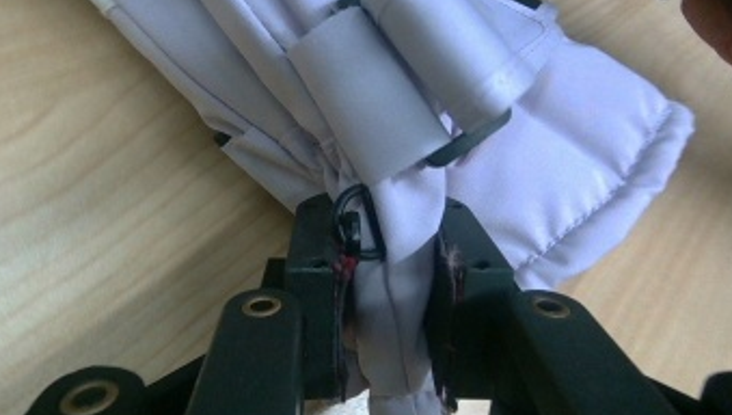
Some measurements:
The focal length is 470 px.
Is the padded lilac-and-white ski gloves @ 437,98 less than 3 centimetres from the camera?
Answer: Nope
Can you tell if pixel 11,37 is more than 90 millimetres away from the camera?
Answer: Yep
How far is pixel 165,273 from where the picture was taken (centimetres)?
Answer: 11.3
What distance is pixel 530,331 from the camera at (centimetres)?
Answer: 6.7
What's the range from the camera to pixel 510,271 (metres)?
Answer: 0.077
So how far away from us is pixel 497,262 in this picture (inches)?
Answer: 3.1
